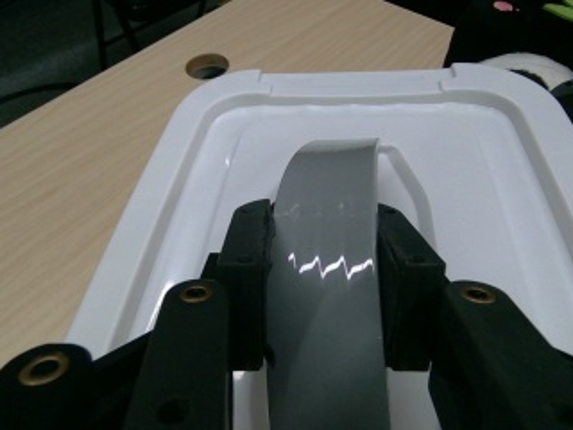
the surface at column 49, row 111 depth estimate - 40.4 cm
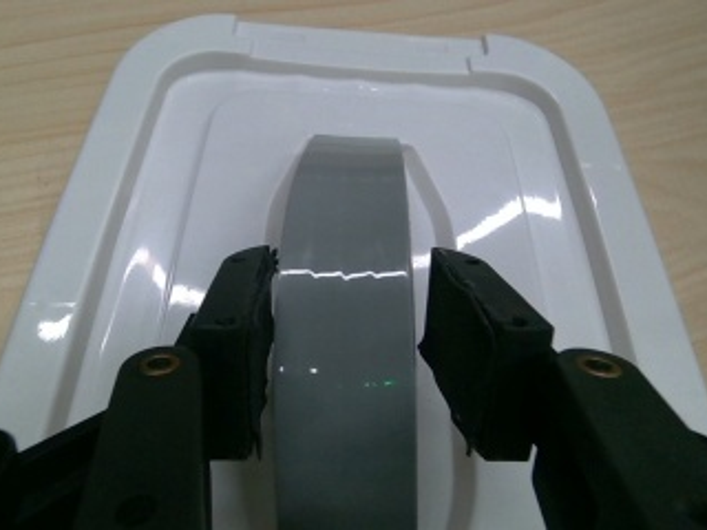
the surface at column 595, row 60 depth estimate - 20.3 cm
